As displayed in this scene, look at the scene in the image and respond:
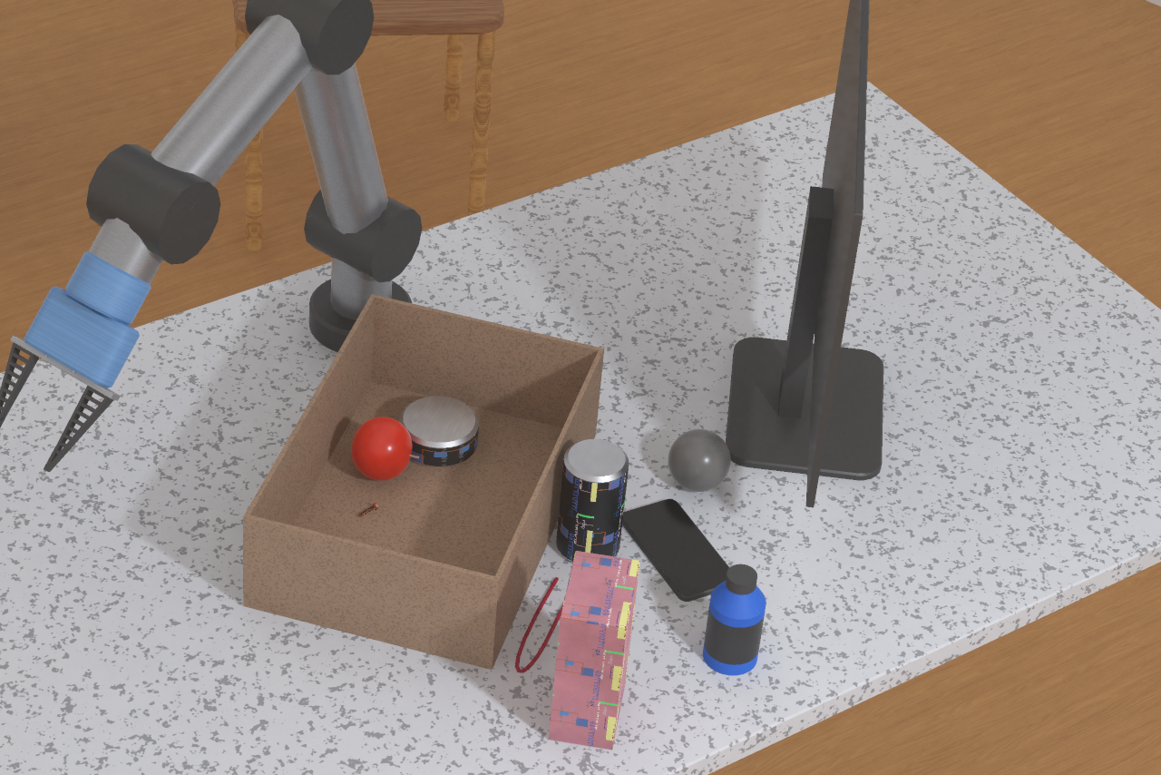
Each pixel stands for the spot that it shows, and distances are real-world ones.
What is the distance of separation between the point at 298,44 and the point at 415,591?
55.2cm

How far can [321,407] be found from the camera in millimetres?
2905

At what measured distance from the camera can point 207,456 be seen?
2978mm

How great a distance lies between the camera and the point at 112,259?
8.860 feet

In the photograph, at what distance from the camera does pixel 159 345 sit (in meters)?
3.12

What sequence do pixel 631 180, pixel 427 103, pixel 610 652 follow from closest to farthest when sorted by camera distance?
pixel 610 652 → pixel 631 180 → pixel 427 103

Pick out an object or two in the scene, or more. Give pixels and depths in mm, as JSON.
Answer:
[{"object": "ball", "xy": [699, 460], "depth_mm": 2946}, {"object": "can", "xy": [592, 498], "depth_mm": 2826}]

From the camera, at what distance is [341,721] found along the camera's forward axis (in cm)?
269.6

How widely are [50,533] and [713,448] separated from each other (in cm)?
69.0

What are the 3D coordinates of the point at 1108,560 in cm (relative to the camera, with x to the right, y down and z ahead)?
(55.5, 18.2, 295.5)

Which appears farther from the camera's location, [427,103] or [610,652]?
[427,103]

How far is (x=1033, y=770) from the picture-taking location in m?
4.00

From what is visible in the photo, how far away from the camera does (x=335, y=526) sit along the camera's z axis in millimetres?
2903

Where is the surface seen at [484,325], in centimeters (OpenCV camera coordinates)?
(-10.2, -6.6, 299.5)

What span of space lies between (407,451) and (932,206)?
83.5 cm

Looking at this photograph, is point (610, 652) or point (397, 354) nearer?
point (610, 652)

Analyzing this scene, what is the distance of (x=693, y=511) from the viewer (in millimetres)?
2967

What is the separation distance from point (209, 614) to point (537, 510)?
34.2 centimetres
